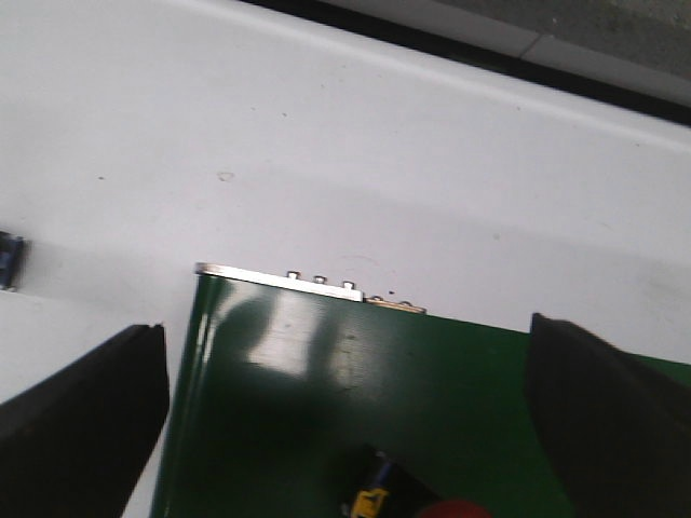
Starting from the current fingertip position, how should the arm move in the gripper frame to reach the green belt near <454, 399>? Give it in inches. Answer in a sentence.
2.1 inches to the right, 3.7 inches down and 4.6 inches forward to get there.

